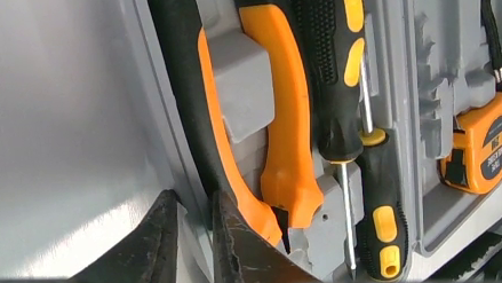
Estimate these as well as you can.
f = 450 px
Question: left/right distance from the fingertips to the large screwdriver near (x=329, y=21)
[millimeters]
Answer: Right: 47 mm

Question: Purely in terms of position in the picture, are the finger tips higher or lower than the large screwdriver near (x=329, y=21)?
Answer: Lower

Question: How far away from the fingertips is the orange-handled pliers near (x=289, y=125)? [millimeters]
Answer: About 46 mm

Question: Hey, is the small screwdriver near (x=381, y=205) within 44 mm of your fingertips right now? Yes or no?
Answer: No

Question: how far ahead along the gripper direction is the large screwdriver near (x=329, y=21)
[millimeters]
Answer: About 49 mm

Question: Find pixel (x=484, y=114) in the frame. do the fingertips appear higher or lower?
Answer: Lower

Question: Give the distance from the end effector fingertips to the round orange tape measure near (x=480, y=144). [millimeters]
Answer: About 197 mm

